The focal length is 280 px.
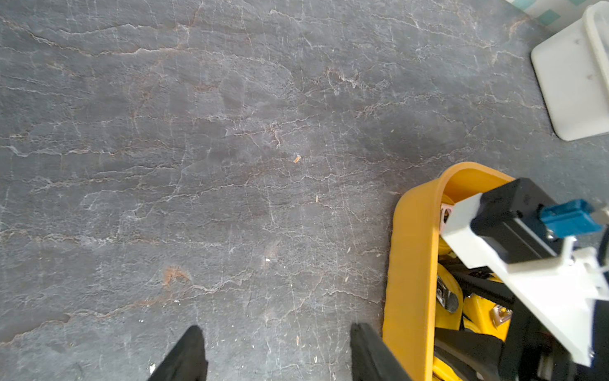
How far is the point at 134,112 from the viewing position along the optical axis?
20.8cm

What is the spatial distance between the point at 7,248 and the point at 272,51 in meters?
0.26

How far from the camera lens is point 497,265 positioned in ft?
0.56

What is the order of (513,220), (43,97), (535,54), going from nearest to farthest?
(513,220) < (43,97) < (535,54)

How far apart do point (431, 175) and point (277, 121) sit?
0.606 feet

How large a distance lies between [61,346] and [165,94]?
18.5 cm

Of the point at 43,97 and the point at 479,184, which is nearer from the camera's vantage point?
the point at 43,97

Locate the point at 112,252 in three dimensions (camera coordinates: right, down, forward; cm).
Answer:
(-13.9, 4.2, 18.6)

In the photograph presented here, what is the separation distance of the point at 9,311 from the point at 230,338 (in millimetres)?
144

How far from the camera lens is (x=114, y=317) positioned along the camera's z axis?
18.0cm

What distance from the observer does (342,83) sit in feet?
0.98

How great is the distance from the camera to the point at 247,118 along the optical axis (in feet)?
0.81

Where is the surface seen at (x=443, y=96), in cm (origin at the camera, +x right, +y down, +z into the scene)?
(16.7, -10.8, 36.1)

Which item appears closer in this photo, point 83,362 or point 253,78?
point 83,362

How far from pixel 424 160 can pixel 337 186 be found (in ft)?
0.39

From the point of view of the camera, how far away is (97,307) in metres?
0.18

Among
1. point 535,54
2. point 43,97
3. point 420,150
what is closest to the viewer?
point 43,97

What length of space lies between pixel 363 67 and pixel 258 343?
279mm

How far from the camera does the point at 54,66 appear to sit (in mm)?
190

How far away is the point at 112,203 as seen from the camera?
19.1 centimetres

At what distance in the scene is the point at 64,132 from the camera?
0.18 metres

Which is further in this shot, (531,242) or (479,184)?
(479,184)

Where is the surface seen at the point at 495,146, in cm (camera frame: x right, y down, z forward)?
(24.1, -5.3, 38.4)
